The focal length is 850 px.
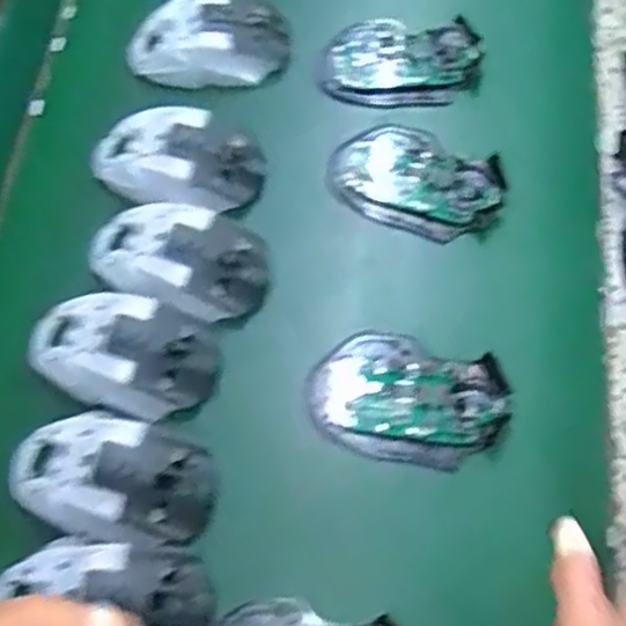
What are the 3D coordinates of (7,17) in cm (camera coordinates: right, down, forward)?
(-23.3, -22.7, 64.9)

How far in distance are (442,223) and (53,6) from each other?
0.348 m

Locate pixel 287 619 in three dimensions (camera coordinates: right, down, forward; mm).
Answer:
(-13, 163, 466)

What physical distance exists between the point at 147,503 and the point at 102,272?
15.5cm

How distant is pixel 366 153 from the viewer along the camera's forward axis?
576 millimetres

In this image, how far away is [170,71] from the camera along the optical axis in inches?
23.73

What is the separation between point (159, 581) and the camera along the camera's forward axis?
0.459 metres

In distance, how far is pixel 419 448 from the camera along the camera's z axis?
0.495 m

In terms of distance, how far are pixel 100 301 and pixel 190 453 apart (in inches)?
4.23

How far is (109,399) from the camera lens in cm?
51.6

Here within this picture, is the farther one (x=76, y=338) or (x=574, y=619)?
(x=76, y=338)

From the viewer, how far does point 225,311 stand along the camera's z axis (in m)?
0.530

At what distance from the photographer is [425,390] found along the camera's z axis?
1.640 ft

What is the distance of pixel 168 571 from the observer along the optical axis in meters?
0.463

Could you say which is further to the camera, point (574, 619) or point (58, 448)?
point (58, 448)

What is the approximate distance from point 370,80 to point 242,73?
0.305 feet

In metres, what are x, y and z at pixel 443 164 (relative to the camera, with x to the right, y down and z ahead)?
(0.087, -0.099, 0.554)

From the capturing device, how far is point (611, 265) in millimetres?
530

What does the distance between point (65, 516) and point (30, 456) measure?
4.6 centimetres

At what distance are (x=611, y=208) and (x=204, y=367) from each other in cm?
28.2
